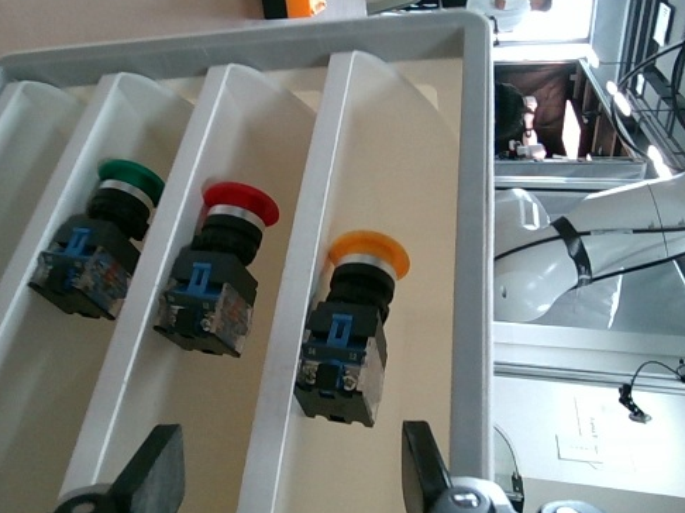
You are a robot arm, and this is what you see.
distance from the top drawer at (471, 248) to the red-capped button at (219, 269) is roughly 11.2 cm
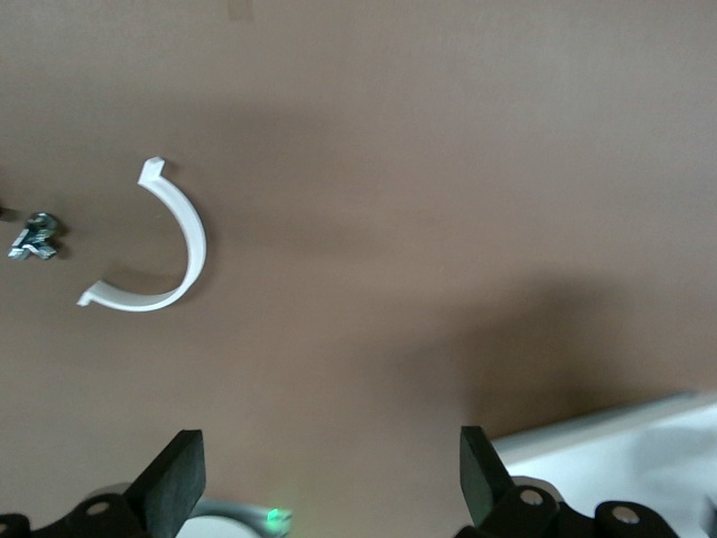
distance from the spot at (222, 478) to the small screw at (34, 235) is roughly 39.6 cm
